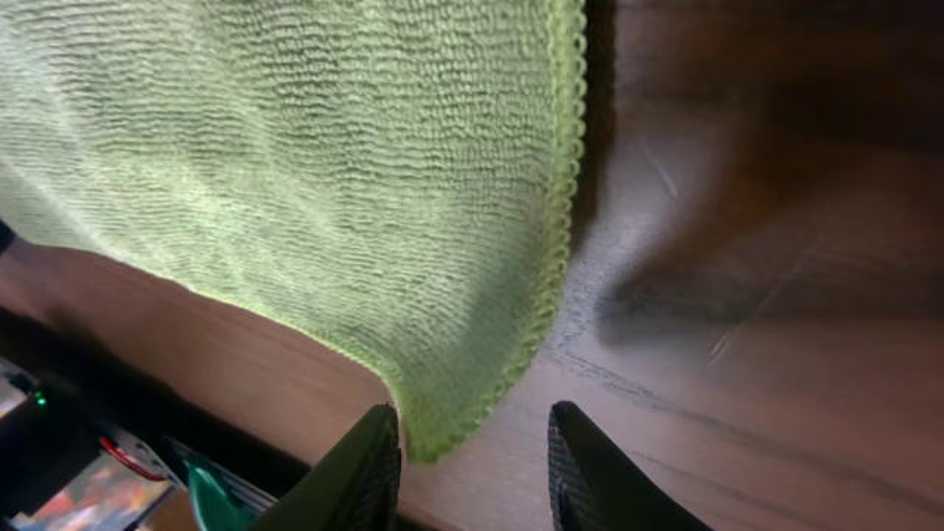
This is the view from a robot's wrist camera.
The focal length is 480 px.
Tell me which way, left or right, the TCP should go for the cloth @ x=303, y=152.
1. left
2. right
1. left

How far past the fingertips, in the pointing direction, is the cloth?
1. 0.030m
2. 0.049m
1. 0.030m

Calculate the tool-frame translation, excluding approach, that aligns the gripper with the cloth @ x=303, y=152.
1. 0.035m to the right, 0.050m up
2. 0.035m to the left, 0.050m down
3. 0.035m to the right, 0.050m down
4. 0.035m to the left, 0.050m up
4. 0.035m to the left, 0.050m up

